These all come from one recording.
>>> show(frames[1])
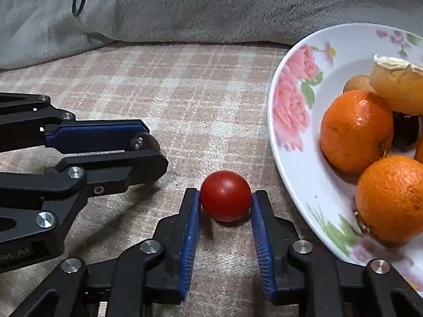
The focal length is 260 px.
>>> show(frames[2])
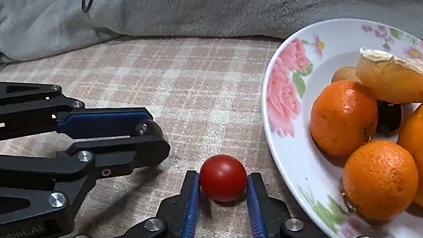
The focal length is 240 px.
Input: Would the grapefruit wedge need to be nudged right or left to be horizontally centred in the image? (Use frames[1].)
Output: left
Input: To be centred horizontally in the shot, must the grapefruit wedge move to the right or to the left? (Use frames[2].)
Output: left
